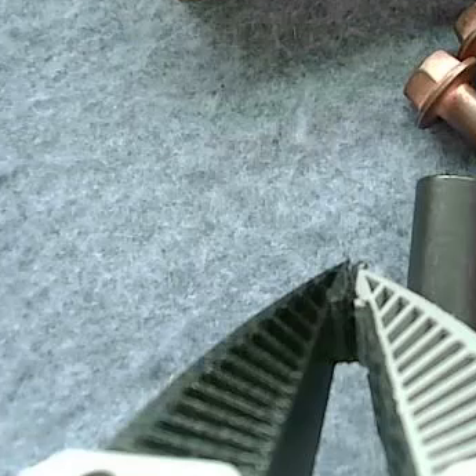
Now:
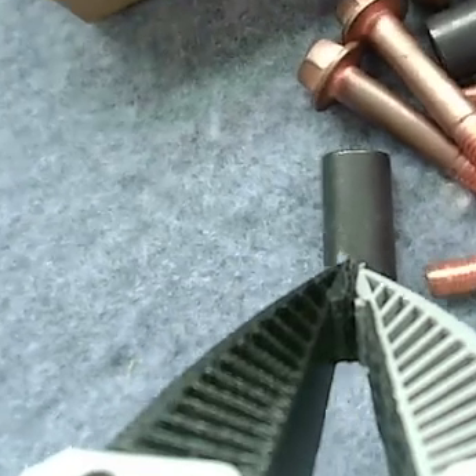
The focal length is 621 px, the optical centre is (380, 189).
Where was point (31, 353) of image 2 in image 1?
[63, 352]
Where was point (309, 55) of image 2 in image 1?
[423, 66]
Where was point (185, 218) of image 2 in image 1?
[253, 225]
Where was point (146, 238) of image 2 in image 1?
[208, 241]
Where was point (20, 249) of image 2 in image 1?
[70, 235]
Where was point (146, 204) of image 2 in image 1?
[214, 204]
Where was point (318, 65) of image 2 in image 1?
[432, 78]
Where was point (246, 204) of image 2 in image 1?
[323, 220]
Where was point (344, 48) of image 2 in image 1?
[461, 64]
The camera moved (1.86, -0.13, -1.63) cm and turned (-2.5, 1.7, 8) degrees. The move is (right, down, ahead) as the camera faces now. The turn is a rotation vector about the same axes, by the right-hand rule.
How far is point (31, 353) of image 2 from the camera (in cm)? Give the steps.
Same point in image 1: (63, 352)
Lens distortion: small
Corrected for the turn = (63, 352) rotated by (2.5, -1.7, -8) degrees = (68, 369)
Shift in x = 68 - 31 = 37 px
Pixels from centre = 68 - 380 = -312 px
Depth = (focal length * move right - pixels from centre * move ahead) / shift = (621 * 1.86 - (-312) * (-1.63)) / 37 = (1155.06 - 508.56) / 37 = 646.5 / 37 = 17.5 cm
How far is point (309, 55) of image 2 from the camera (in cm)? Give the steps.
Same point in image 1: (423, 66)
Lens distortion: small
Corrected for the turn = (423, 66) rotated by (2.5, -1.7, -8) degrees = (385, 34)
Shift in x = 385 - 309 = 76 px
Pixels from centre = 385 - 380 = 5 px
Depth = (focal length * move right - pixels from centre * move ahead) / shift = (621 * 1.86 - 5 * (-1.63)) / 76 = (1155.06 - (-8.15)) / 76 = 1163.21 / 76 = 15.3 cm
